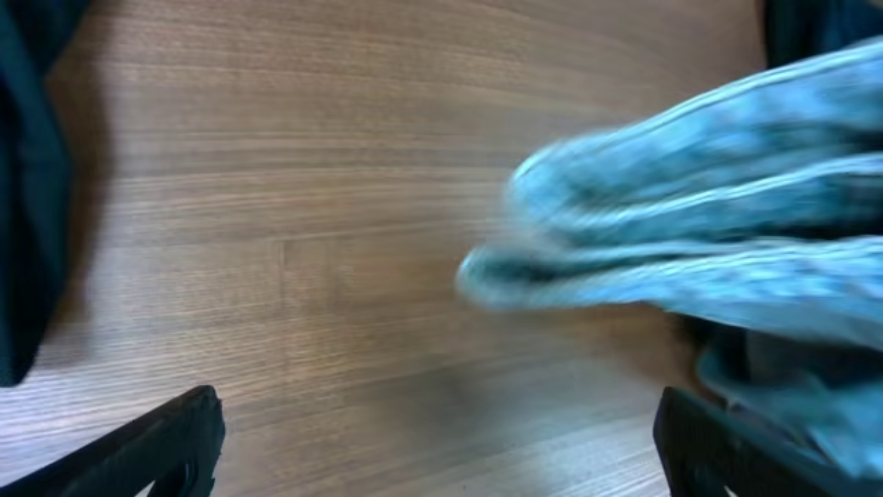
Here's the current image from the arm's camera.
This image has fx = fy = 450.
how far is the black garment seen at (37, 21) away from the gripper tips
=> 270 mm away.
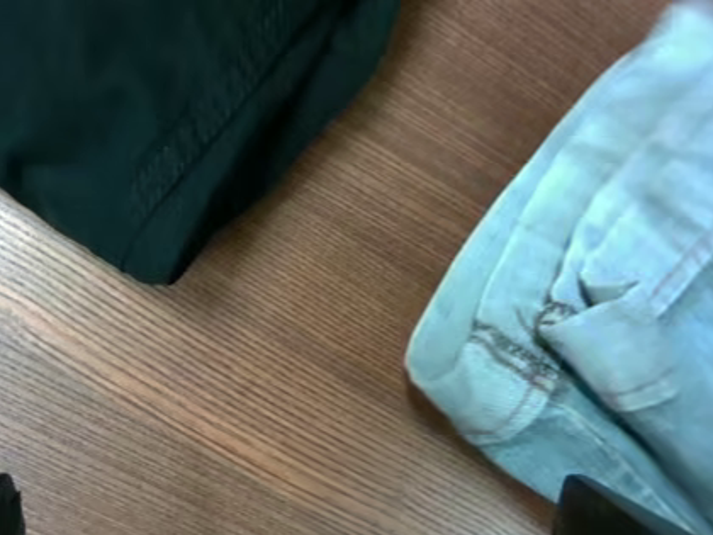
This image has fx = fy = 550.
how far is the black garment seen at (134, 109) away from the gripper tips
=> 121 mm away.
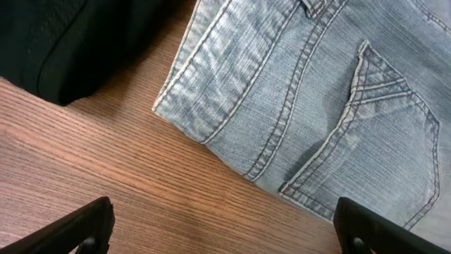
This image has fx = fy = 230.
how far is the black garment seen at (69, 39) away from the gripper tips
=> 121 mm away.
